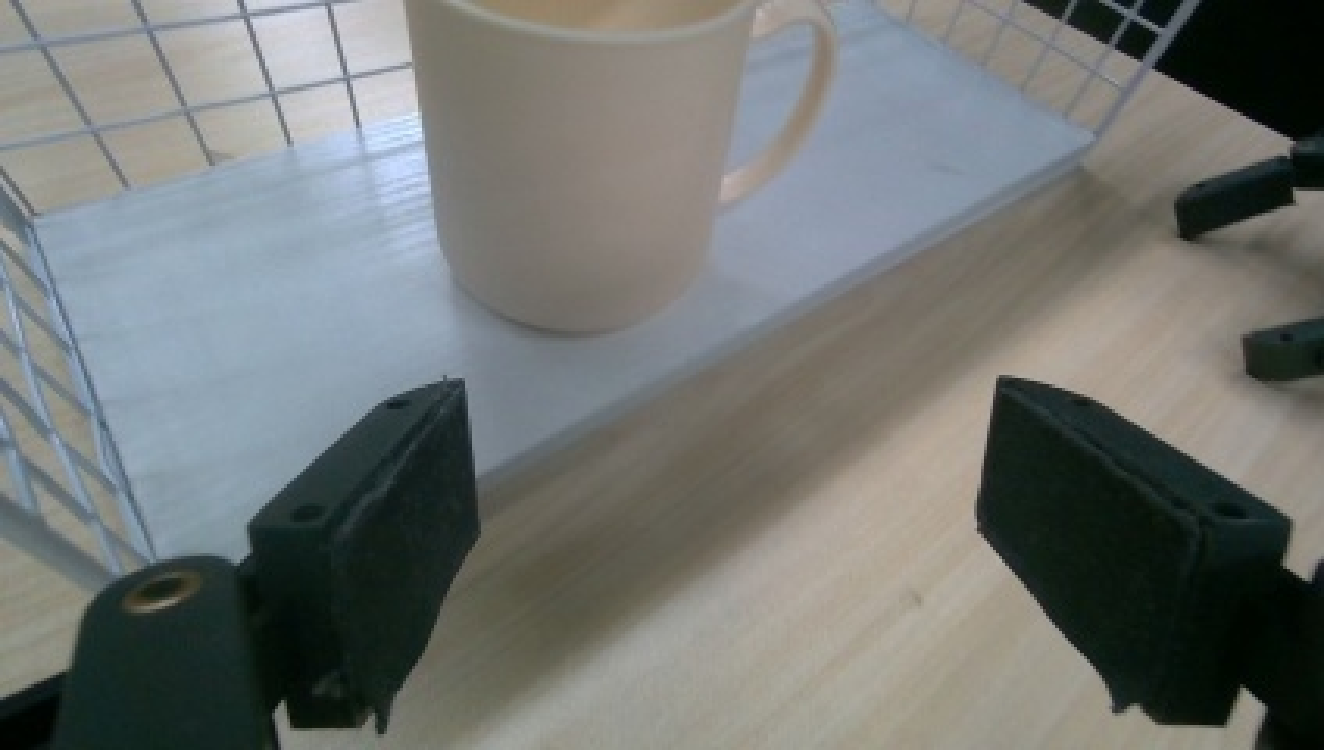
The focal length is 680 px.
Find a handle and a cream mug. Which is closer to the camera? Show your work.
Handle: pixel (741, 182), depth ~ 21.4 cm
Cream mug: pixel (582, 89), depth ~ 13.8 cm
Depths: 13.8 < 21.4
Closer to the camera: cream mug
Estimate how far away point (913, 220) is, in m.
0.259
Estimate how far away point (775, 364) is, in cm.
22.7
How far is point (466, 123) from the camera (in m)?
0.151
